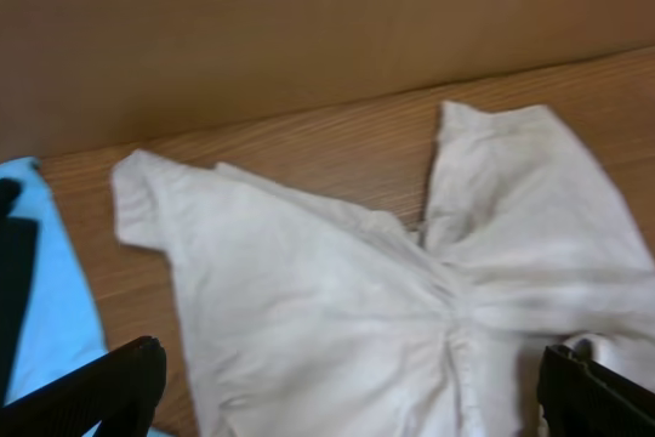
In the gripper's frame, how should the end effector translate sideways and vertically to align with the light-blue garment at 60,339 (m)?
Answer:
0.279 left, 0.192 down
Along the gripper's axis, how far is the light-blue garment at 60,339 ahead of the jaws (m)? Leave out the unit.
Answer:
0.210
